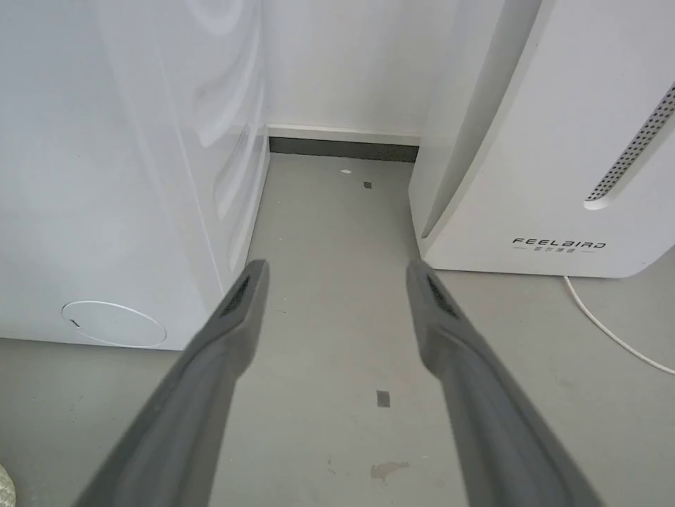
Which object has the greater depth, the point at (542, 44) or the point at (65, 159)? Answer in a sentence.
Looking at the point at (542, 44) and the point at (65, 159), the one further back is the point at (542, 44).
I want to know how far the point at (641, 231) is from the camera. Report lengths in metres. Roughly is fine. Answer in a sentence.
Seen from the camera, the point at (641, 231) lies at a depth of 0.51 m.
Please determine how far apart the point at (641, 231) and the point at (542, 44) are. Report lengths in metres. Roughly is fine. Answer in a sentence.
In the real scene, the point at (641, 231) and the point at (542, 44) are separated by 0.36 m, point to point.
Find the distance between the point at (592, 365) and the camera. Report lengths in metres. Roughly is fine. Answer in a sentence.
From where the picture was taken, the point at (592, 365) is about 0.52 m away.
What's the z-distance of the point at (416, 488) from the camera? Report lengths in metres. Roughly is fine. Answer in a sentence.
The distance between the lens and the point at (416, 488) is 0.39 m.
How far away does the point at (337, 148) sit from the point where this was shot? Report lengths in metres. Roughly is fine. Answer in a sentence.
In camera coordinates, the point at (337, 148) has a depth of 0.81 m.
